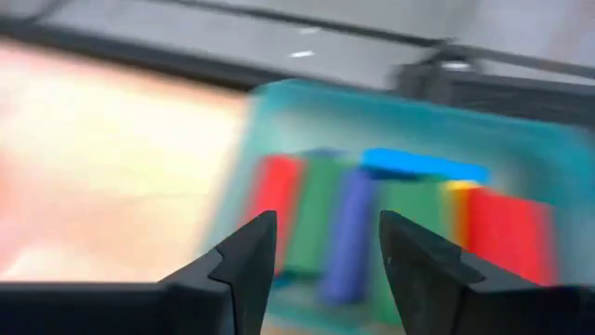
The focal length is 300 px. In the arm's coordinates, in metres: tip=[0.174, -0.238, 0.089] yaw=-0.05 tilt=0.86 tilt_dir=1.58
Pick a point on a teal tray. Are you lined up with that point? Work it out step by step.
Teal tray: pixel (310, 115)
Spot straight below the gripper: (327, 255)
Gap right in the image ≈ -0.006 m
Gap up in the image ≈ 0.089 m
Image right, in the arm's axes = (cos(yaw), sin(yaw)) = (cos(-0.05), sin(-0.05)) = (0.999, -0.050)
Image up, in the arm's axes = (-sin(yaw), cos(yaw)) = (0.050, 0.999)
Move = gap right × image right + gap up × image up = -0.006 × (0.999, -0.050) + 0.089 × (0.050, 0.999) = (-0.002, 0.089) m
Goal = tip + move = (0.174, -0.238) + (-0.002, 0.089) = (0.172, -0.149) m
Length of the move = √((-0.002)² + 0.089²) = 0.089 m
Lined up (within 0.02 m)? 0.089 ≥ 0.02, so no
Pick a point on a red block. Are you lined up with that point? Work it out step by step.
Red block: pixel (277, 181)
Spot straight below the gripper: (327, 255)
Gap right in the image ≈ -0.028 m
Gap up in the image ≈ 0.048 m
Image right, in the arm's axes = (cos(yaw), sin(yaw)) = (cos(-0.05), sin(-0.05)) = (0.999, -0.050)
Image up, in the arm's axes = (-sin(yaw), cos(yaw)) = (0.050, 0.999)
Move = gap right × image right + gap up × image up = -0.028 × (0.999, -0.050) + 0.048 × (0.050, 0.999) = (-0.026, 0.049) m
Goal = tip + move = (0.174, -0.238) + (-0.026, 0.049) = (0.148, -0.189) m
Length of the move = √((-0.026)² + 0.049²) = 0.055 m
Lined up (within 0.02 m)? 0.055 ≥ 0.02, so no
